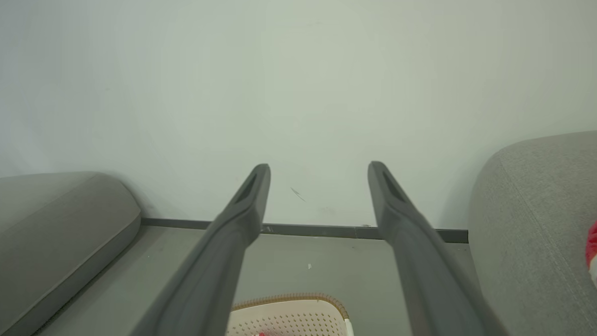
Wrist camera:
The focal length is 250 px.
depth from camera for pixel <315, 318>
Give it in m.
Close to 0.483 m.
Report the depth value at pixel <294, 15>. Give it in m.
Depth: 0.482 m.
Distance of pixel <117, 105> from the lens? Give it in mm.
It's 801 mm away.
